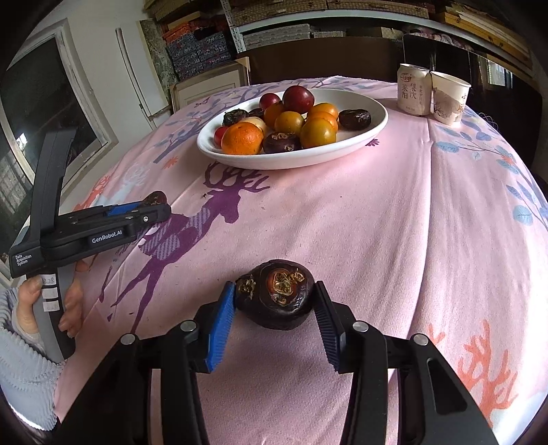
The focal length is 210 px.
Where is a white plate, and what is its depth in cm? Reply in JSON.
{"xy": [349, 141], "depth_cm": 16.3}
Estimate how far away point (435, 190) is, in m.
0.15
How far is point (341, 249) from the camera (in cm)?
14.3
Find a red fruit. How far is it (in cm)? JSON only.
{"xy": [297, 99], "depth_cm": 21.0}
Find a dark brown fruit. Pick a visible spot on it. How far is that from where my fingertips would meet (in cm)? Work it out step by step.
Where the fingertips would meet: pixel (277, 291), depth ≈ 12.9 cm
Dark brown fruit: pixel (273, 294), depth ≈ 10.7 cm
Ahead = object depth − fingertip depth = 10.7 − 12.9 = -2.2 cm
Right of the fingertips ≈ -0.2 cm
Down from the fingertips ≈ -0.5 cm
Straight-line distance = √(ahead² + right² + down²) = √((-2.2)² + (-0.2)² + (-0.5)²) = 2.3 cm
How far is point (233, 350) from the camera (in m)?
0.11
